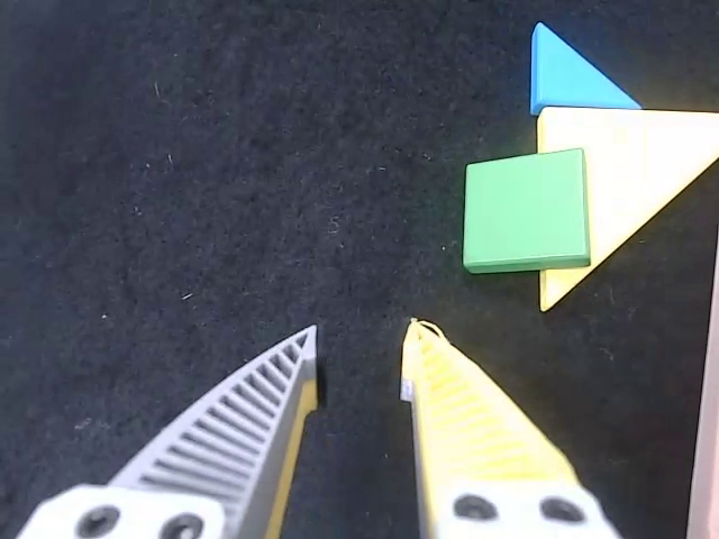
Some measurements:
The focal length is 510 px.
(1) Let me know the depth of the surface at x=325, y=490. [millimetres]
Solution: 143
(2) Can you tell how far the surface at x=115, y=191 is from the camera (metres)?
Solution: 0.176
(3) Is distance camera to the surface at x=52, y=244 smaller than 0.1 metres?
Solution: no
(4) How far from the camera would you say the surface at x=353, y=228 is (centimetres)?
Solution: 16.6
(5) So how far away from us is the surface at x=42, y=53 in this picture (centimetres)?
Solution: 19.6
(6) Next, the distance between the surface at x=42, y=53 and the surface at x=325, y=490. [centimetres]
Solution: 18.9
